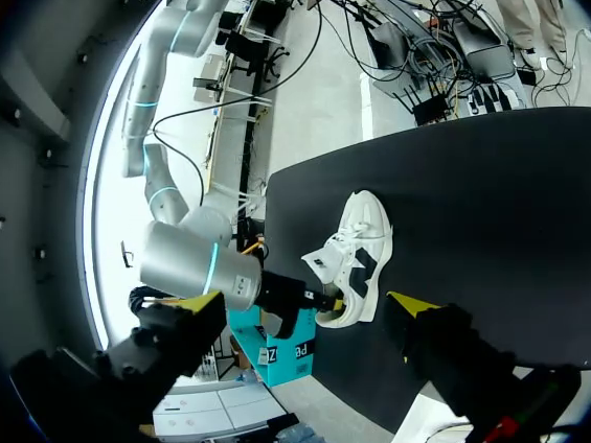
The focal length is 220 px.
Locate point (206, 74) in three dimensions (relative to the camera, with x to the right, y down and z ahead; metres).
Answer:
(-1.571, -2.518, 2.957)

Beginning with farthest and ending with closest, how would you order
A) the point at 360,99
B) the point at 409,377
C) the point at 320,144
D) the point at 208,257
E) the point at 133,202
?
the point at 133,202
the point at 320,144
the point at 360,99
the point at 409,377
the point at 208,257

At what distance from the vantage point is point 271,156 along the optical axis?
2775 mm

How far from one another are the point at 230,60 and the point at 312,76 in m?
1.556

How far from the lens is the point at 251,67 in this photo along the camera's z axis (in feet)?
8.588

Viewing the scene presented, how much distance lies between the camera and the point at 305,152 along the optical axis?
209.0 cm

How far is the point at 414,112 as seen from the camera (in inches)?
36.68

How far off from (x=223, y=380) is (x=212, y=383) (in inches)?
8.93

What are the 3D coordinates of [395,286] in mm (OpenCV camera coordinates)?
(194, 129, 385)

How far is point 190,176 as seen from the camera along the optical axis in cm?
299.0

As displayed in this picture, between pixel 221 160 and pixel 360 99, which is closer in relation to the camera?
pixel 360 99

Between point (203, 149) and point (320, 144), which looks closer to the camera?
point (320, 144)

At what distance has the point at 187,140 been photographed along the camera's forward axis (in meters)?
2.932

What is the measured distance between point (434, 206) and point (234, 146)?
358.6cm

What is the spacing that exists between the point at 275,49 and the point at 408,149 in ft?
12.059

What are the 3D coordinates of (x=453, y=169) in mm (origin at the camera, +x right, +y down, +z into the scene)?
(263, -85, 291)

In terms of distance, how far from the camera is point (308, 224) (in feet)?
2.142

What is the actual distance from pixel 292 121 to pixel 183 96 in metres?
2.054

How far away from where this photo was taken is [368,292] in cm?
40.7

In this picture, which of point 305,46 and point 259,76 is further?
point 259,76

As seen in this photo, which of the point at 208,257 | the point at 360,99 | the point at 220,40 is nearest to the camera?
the point at 208,257

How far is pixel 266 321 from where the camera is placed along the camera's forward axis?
1.180ft

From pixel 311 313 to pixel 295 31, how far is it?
368.1cm
